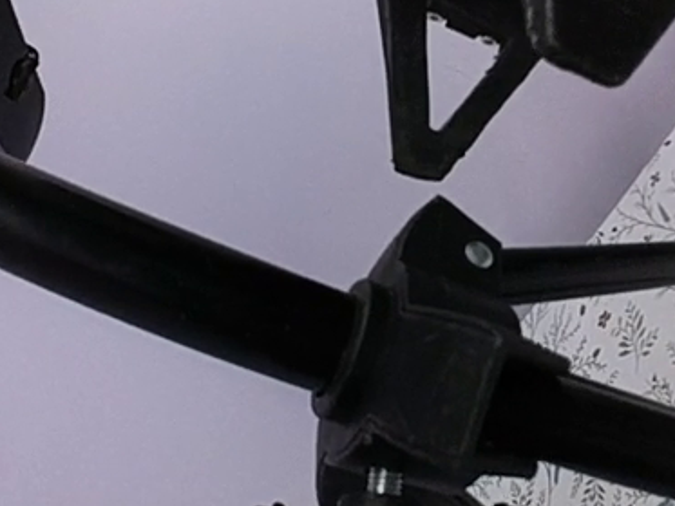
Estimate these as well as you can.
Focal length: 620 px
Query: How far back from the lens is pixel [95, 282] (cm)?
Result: 8.6 cm
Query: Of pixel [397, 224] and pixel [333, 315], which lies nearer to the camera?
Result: pixel [333, 315]
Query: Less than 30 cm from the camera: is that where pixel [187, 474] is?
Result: no
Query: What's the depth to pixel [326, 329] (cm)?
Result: 9.3 cm
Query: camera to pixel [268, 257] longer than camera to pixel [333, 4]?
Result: yes
